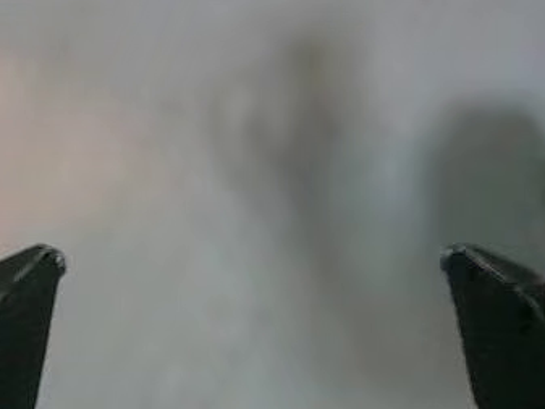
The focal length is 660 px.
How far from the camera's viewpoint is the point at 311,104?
613 mm

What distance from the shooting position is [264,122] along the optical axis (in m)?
0.63

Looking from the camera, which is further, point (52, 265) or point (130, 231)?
point (130, 231)

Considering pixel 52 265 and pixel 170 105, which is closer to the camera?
pixel 52 265

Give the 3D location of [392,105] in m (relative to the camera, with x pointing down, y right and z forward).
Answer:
(-0.088, 0.105, 0.593)

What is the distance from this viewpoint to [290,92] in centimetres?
61.9

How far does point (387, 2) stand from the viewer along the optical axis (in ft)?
1.95

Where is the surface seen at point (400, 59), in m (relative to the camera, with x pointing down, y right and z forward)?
(-0.130, 0.112, 0.591)

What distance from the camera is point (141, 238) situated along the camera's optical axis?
0.66 m

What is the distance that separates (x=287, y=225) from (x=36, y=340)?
1.704 ft

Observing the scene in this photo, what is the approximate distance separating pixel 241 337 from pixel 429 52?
0.31 m

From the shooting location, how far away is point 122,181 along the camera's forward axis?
0.67m

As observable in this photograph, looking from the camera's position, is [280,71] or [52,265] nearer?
[52,265]

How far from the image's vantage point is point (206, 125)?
646 mm

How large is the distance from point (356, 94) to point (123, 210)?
259 millimetres

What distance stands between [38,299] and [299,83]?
533mm

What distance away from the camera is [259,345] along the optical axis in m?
0.62

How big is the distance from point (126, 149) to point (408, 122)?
28.1 cm

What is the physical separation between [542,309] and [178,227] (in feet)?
1.86

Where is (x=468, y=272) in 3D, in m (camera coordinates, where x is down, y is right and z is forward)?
(0.011, 0.033, 0.115)

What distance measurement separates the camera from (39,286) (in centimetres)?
10.5
